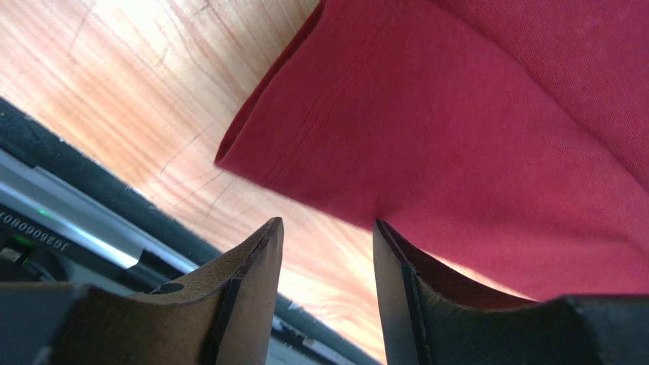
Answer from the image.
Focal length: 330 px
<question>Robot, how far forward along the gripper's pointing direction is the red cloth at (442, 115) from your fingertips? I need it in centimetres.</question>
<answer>3.6</answer>
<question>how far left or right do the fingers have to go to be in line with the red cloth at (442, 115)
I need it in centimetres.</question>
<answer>5.1 to the right</answer>
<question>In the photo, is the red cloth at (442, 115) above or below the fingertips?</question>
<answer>above</answer>
